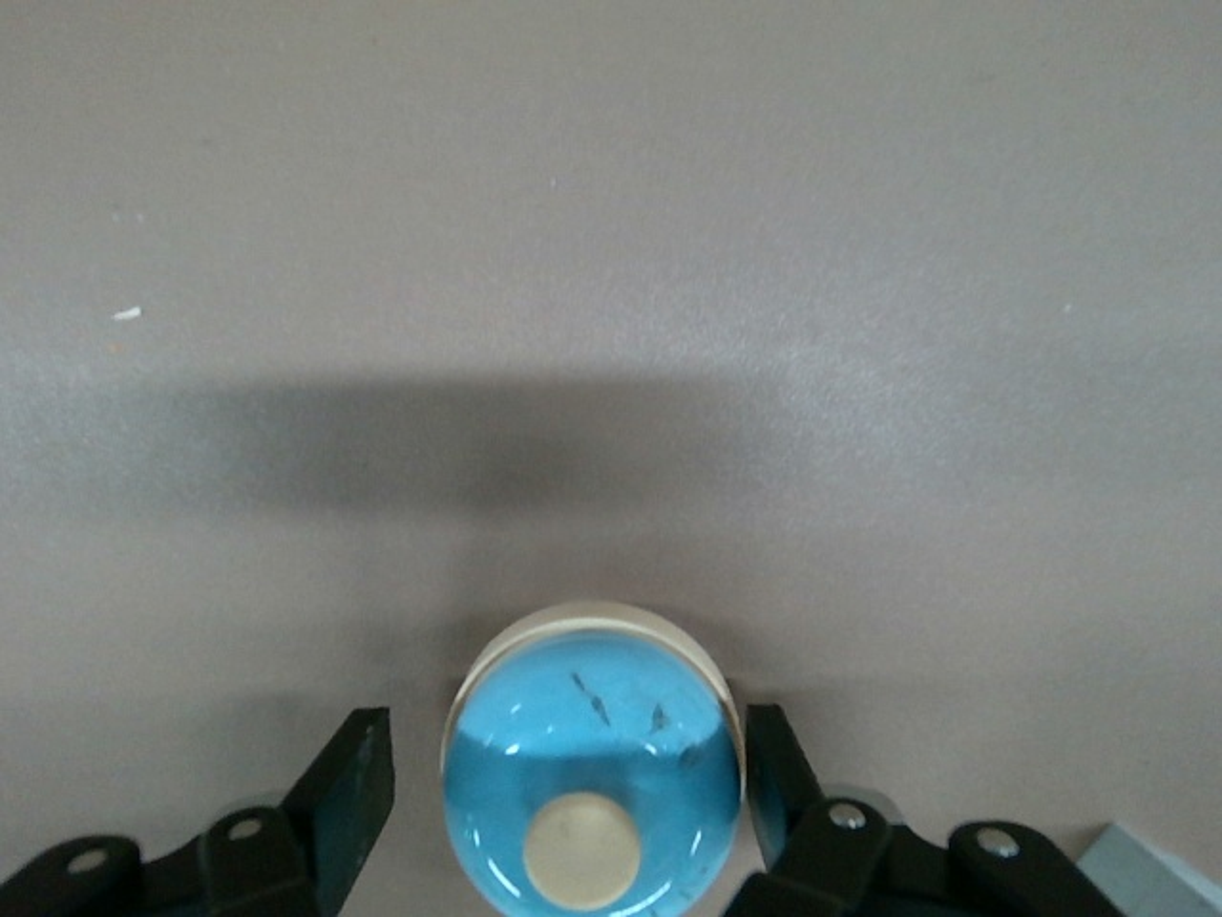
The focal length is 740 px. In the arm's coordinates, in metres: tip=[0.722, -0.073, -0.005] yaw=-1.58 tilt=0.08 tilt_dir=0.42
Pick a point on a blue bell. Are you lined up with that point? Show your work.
Blue bell: pixel (592, 776)
Spot straight below the gripper: (566, 730)
Gap right in the image: about 0.008 m
Gap up in the image: about 0.006 m (as if seen from straight overhead; perspective puts the point's pixel below the landing spot)
Image right, in the arm's axes = (cos(yaw), sin(yaw)) = (cos(-1.58), sin(-1.58)) = (-0.009, -1.000)
Image up, in the arm's axes = (-sin(yaw), cos(yaw)) = (1.000, -0.009)
Move = gap right * image right + gap up * image up = 0.008 * (-0.009, -1.000) + 0.006 * (1.000, -0.009) = (0.006, -0.008) m
New position = tip + move = (0.722, -0.073) + (0.006, -0.008) = (0.728, -0.081) m
Length of the move = sqrt(0.006^2 + (-0.008)^2) = 0.010 m
Lined up (within 0.02 m)? 0.010 < 0.02, so yes
